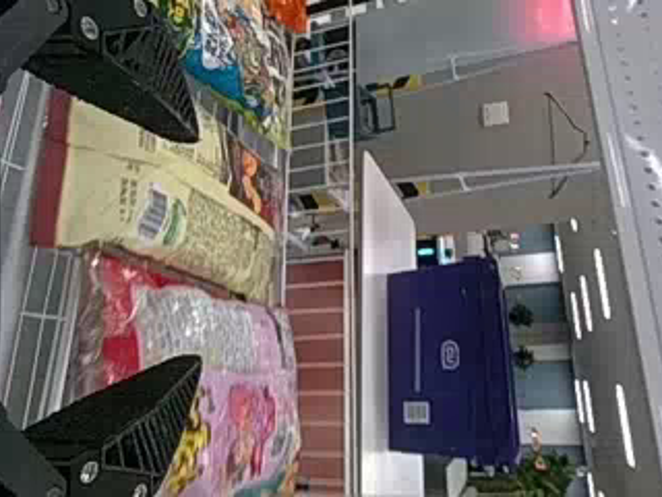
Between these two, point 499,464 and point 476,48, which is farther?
point 476,48

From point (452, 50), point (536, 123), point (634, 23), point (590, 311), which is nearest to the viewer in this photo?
point (634, 23)

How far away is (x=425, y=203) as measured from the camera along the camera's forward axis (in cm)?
260.5

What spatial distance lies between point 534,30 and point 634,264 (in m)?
2.253

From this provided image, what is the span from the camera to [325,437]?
4.440 feet

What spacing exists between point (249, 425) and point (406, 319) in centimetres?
99.3

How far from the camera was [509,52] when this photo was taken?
87.09 inches

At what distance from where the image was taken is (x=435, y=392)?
116.2cm

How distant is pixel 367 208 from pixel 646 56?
91.8cm

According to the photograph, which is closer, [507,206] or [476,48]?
[476,48]

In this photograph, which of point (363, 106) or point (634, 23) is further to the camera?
point (363, 106)

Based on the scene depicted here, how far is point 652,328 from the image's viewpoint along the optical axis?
0.334m

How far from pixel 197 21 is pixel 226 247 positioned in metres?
0.173

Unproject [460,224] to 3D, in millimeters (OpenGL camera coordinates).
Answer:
(838, 153, -2835)

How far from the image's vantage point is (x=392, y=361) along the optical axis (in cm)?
125.5

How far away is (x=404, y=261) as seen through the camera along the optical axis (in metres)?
1.554

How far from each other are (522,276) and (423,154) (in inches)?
392.66

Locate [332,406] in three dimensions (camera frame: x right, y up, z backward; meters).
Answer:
(0.006, -0.483, -1.376)

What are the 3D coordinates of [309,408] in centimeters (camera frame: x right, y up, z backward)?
(-6.3, -49.1, -138.6)

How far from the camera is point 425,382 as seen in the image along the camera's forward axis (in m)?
1.186

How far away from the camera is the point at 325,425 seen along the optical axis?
1.357 meters

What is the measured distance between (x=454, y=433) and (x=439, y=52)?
1952 millimetres

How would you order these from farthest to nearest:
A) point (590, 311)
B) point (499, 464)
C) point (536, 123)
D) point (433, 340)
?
point (590, 311) → point (536, 123) → point (433, 340) → point (499, 464)
